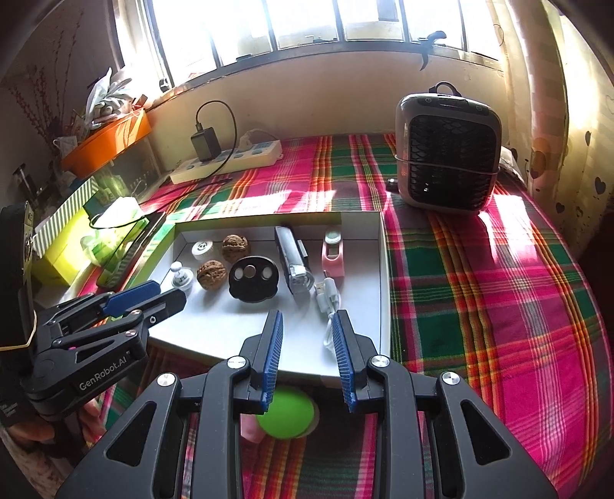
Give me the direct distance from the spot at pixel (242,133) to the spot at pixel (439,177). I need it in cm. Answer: About 46.4 cm.
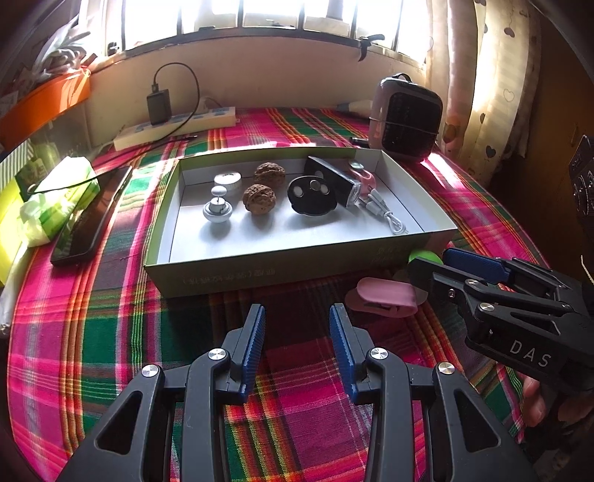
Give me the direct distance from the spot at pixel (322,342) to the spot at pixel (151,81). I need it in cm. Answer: About 59.4 cm.
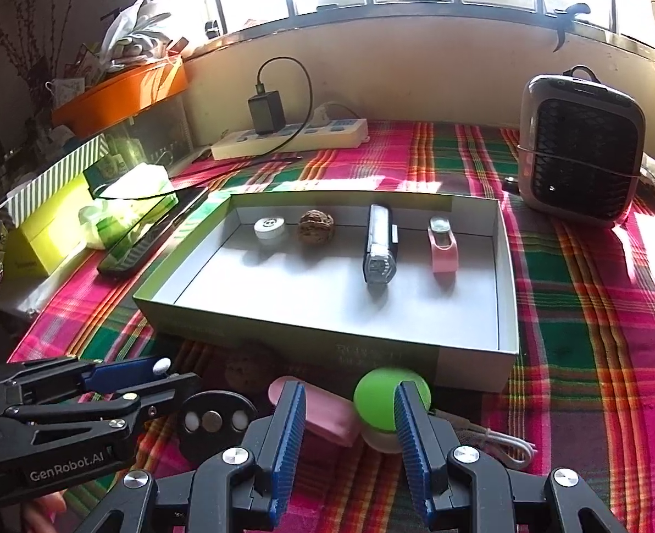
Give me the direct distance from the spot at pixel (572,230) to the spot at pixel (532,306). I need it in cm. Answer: About 11.5 cm.
